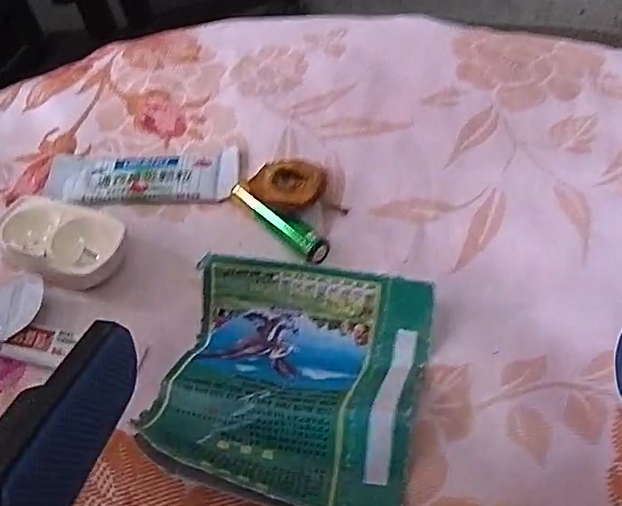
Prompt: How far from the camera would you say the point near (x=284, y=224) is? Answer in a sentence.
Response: The camera's distance to the point near (x=284, y=224) comes out to 7.4 inches.

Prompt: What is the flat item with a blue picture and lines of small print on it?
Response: A printed plastic packet

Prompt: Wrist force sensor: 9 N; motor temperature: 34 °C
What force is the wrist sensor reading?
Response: The wrist force sensor reads 9 N.

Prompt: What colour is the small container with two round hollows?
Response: White or off-white

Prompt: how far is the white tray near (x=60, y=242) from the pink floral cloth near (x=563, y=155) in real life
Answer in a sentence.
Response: The 3D distance between the pink floral cloth near (x=563, y=155) and the white tray near (x=60, y=242) comes to 7.1 inches.

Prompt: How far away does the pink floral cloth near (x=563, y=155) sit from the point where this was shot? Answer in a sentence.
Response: The camera is separated from the pink floral cloth near (x=563, y=155) by 7.2 inches.

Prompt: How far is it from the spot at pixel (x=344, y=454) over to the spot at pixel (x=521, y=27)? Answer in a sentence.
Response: Going straight from the spot at pixel (x=344, y=454) to the spot at pixel (x=521, y=27) covers 42.4 inches.

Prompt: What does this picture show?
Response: A gripper reaches over a table with a flowery pink cloth, on which lie a green printed packet, a battery-like cylinder, a white two-hollow tray, a white packet with printing and a shrivelled brown item.

